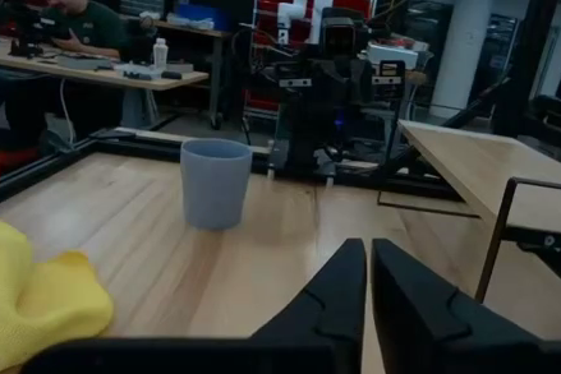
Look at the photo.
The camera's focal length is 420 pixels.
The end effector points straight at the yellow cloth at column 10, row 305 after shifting 22.1 centimeters to the left and 10.5 centimeters down.
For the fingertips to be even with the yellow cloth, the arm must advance 12.6 centimeters.
